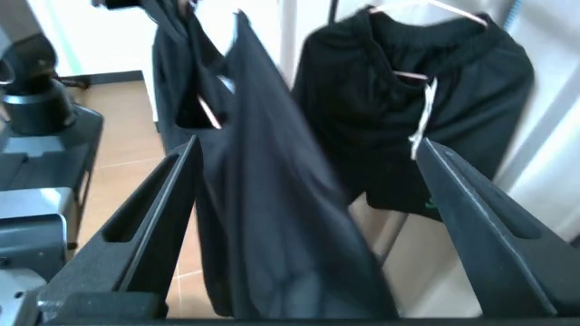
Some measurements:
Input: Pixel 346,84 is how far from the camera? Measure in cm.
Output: It's roughly 58.4 cm from the lens.
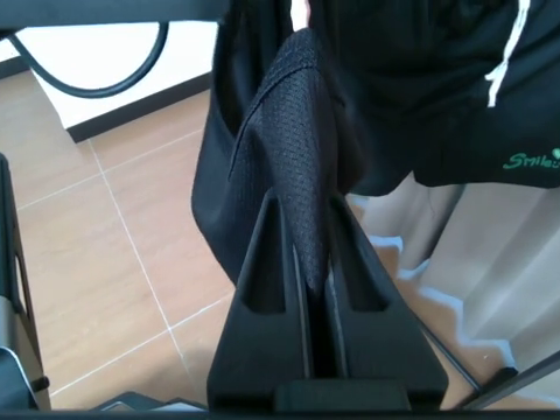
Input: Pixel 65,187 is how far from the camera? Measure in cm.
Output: It's roughly 150.7 cm from the lens.
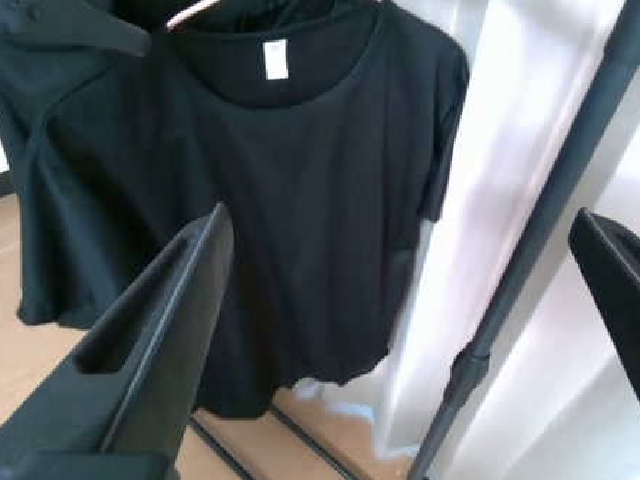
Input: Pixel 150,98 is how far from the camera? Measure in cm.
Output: It's roughly 49.2 cm from the lens.
